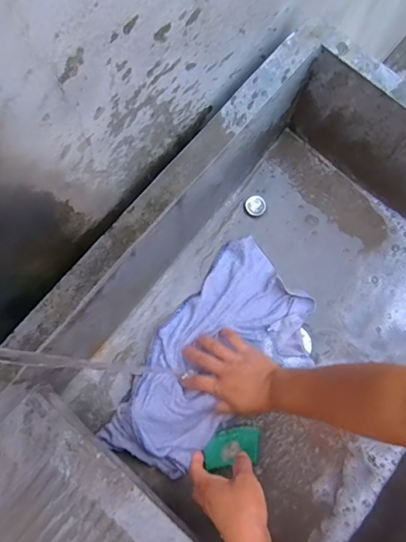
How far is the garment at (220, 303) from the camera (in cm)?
62.9
